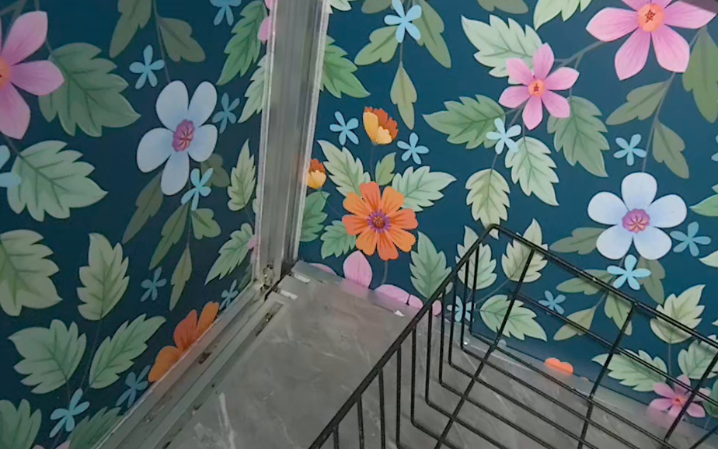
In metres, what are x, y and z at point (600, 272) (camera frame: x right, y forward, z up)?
(0.247, 0.499, -0.046)

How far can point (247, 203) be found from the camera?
581 millimetres

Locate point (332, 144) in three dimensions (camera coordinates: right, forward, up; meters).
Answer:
(-0.024, 0.563, 0.080)

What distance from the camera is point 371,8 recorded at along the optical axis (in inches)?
18.93

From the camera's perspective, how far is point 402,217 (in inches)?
22.27

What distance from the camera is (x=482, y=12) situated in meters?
0.438

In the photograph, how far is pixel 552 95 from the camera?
444 millimetres

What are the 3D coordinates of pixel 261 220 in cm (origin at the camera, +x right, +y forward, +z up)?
(-10.2, 60.8, 0.5)

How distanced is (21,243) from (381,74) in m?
0.304

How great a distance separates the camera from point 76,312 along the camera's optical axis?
41.2 cm

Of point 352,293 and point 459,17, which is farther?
point 352,293

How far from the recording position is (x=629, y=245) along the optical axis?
474 mm

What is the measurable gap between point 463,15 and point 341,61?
13.0 cm

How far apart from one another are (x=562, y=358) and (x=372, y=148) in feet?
0.997

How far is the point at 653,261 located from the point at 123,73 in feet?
1.533

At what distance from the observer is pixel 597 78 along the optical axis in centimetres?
42.1

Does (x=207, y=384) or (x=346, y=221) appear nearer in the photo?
(x=207, y=384)

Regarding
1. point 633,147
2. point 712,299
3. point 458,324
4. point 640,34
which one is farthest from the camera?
point 458,324

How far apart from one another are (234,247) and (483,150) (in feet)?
0.923

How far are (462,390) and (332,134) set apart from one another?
0.278 meters

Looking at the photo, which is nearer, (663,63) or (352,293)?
(663,63)

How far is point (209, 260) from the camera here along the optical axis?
553 mm

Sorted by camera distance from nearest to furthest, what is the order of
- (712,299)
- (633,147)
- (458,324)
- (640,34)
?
(640,34), (633,147), (712,299), (458,324)
